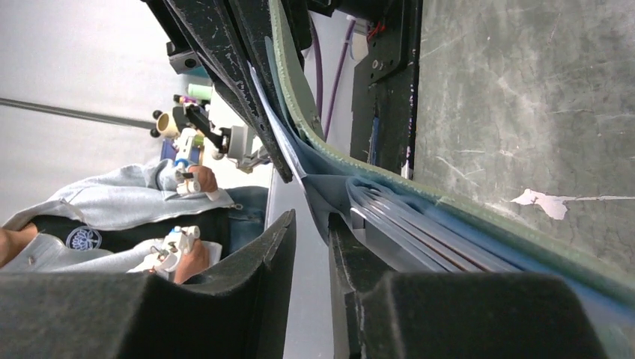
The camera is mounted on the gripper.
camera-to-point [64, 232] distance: 93.3 cm.
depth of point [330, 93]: 52.0 cm.
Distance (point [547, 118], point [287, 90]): 17.2 cm.
